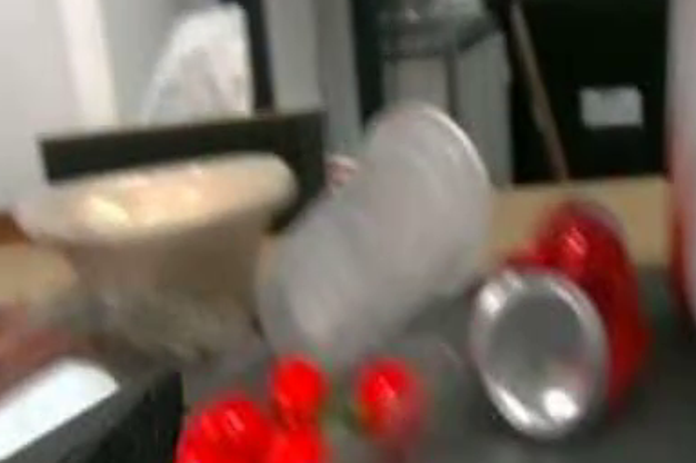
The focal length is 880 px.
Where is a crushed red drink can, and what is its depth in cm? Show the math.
Position in the image: (556, 327)
Opposite edges: (504, 269), (631, 382)
Span in the image = √((631 - 504)² + (382 - 269)²) = 170 px
Physical span ≈ 7.4 cm
Depth = focal length · physical span / span in the image = 880 · 7.4 / 170 = 38.3 cm
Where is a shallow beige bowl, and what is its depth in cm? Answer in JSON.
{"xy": [151, 233], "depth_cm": 43.4}
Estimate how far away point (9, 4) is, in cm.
79.5
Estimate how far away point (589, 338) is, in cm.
35.9
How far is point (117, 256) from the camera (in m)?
0.445
